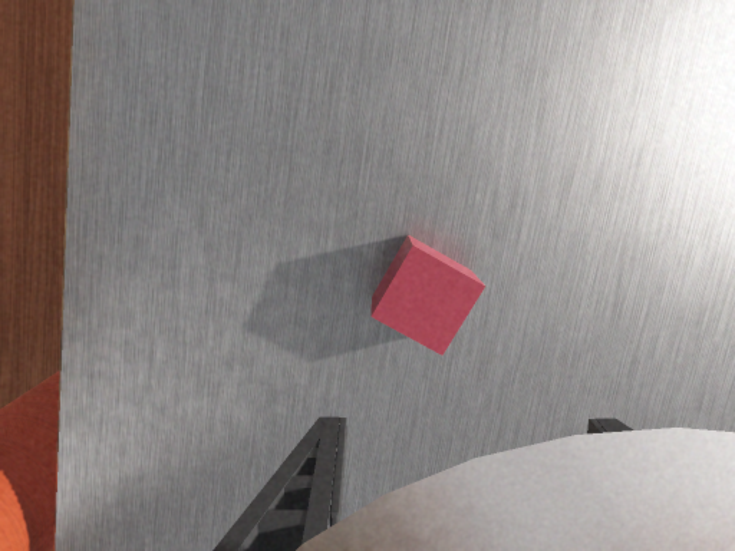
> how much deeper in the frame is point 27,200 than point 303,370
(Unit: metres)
0.518m.
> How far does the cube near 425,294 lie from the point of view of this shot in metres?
0.220m.
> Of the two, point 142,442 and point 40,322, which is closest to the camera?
Point 142,442.
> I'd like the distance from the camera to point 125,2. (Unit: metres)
0.231m.
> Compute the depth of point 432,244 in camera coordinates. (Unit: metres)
0.250m.
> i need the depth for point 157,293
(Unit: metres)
0.256m.
